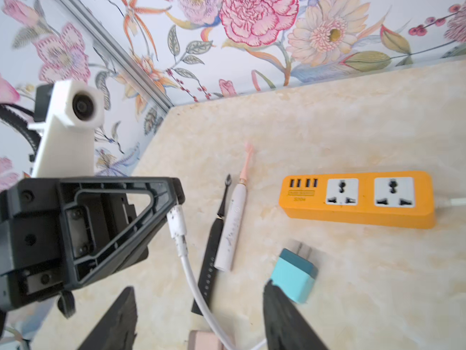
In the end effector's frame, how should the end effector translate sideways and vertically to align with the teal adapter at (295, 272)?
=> Right: 10.8 cm; down: 13.8 cm
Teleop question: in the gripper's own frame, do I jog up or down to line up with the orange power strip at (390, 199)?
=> Down
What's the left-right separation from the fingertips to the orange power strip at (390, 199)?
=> Right: 20.3 cm
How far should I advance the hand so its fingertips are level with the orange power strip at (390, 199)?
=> Approximately 15.5 cm
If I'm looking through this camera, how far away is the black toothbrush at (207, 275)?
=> Approximately 35.5 cm
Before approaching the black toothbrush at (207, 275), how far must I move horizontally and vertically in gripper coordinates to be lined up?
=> Right: 0.8 cm; down: 20.5 cm
